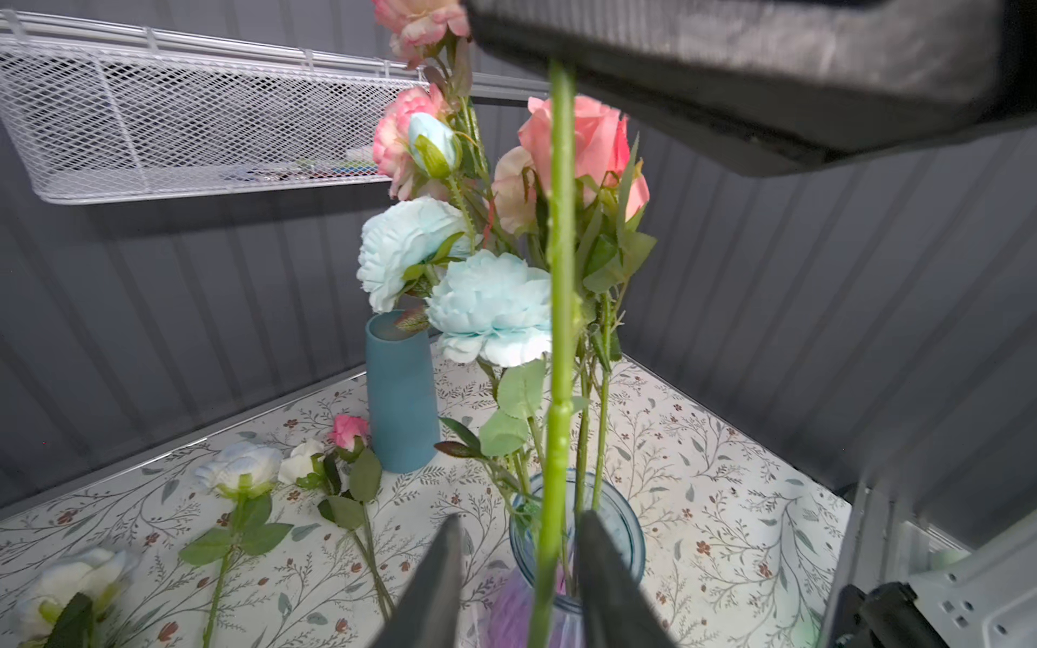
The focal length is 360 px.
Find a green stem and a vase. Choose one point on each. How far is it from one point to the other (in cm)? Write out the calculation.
Green stem: at (563, 79), depth ≈ 6.5 cm
Vase: at (401, 385), depth ≈ 45.1 cm
Offset across the image ≈ 19.1 cm
Depth offset = 45.1 - 6.5 = 38.6 cm
Total distance = sqrt(offset across the image^2 + depth offset^2) = sqrt(19.1^2 + 38.6^2) = 43.1 cm
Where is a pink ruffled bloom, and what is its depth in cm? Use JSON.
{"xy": [351, 426], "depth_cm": 52.5}
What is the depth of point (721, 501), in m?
0.554
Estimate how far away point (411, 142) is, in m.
0.191
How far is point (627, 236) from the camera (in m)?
0.229
